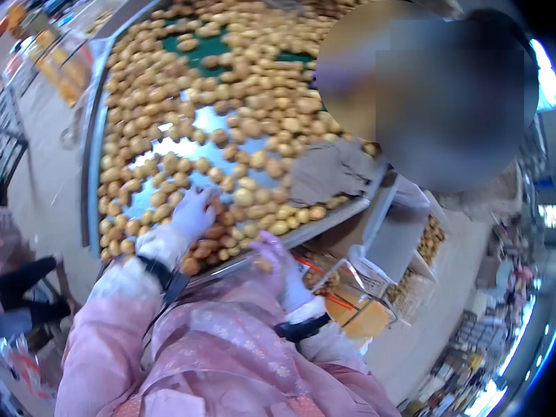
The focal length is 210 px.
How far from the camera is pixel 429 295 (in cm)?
120.9

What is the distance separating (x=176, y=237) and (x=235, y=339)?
0.21 m

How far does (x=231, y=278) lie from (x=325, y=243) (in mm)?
535

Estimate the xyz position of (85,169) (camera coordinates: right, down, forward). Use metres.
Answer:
(-0.525, -0.106, 0.401)

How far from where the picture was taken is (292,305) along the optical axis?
0.40 m

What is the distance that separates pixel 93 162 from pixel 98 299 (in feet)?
1.35

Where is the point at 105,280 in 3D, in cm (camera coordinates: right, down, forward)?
(-26.4, 11.5, 23.7)

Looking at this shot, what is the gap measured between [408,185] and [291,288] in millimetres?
722

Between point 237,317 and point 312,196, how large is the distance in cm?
33.0

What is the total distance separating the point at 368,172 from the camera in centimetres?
56.8

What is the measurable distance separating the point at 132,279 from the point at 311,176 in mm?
426

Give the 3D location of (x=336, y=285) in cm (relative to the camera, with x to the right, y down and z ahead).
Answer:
(30.2, 38.6, 100.1)

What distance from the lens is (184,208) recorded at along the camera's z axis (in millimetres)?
427

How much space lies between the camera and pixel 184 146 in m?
0.52

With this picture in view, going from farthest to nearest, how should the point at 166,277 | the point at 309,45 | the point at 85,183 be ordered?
the point at 309,45 → the point at 85,183 → the point at 166,277

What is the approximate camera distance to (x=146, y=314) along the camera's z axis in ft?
0.87

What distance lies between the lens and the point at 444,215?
111.4 centimetres

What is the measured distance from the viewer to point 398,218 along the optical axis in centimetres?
107.5

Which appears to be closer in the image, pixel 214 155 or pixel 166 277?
pixel 166 277

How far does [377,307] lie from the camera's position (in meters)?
0.75

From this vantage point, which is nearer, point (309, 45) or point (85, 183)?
point (85, 183)

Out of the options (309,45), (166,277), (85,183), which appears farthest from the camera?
(309,45)
